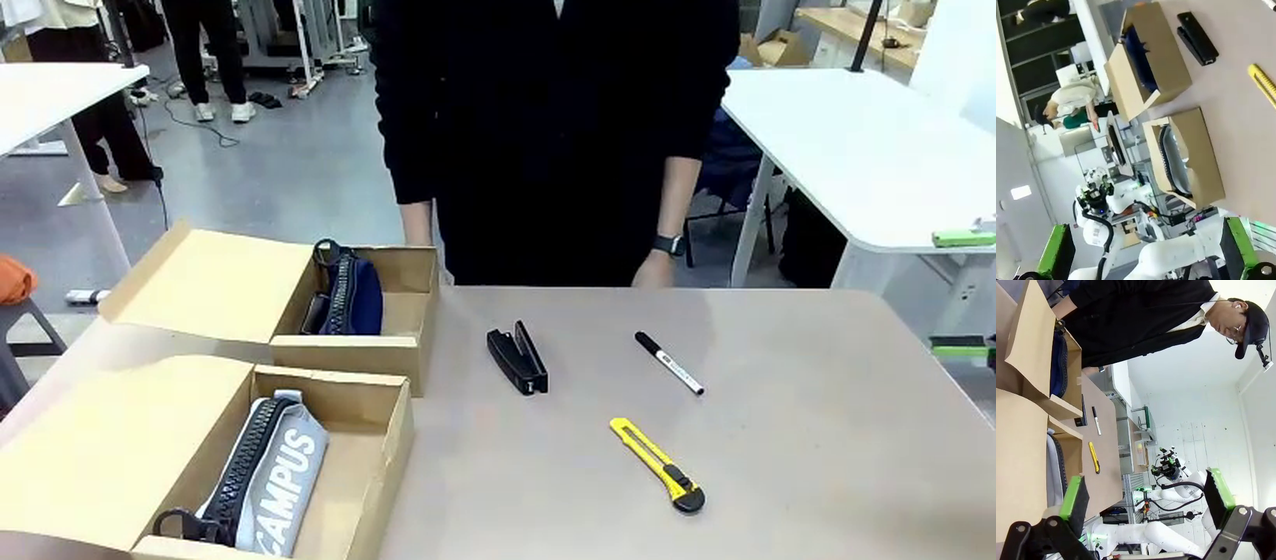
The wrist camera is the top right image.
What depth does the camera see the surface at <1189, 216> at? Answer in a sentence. That's 2.8 metres.
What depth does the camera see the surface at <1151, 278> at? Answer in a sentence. That's 0.8 metres.
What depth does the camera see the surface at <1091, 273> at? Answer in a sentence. That's 1.0 metres.
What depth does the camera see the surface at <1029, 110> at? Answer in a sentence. That's 6.2 metres.
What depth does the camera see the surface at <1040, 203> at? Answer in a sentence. That's 5.4 metres.
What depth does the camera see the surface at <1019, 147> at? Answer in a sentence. That's 5.4 metres.
